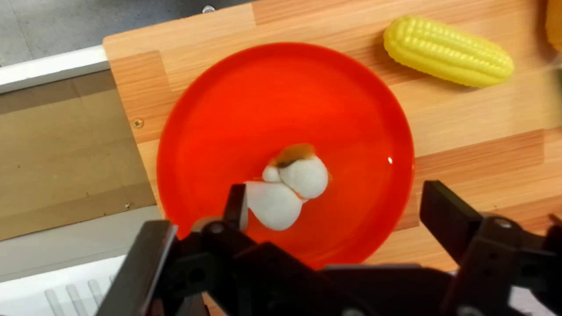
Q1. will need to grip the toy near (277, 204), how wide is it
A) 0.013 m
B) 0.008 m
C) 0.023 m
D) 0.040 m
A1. D) 0.040 m

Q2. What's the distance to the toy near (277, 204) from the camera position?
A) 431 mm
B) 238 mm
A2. B) 238 mm

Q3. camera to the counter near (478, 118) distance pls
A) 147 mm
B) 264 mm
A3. B) 264 mm

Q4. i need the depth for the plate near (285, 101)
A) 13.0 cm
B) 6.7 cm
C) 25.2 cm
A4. C) 25.2 cm

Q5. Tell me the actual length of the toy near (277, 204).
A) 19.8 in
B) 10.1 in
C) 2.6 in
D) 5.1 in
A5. C) 2.6 in

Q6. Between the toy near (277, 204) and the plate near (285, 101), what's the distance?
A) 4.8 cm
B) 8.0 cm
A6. B) 8.0 cm

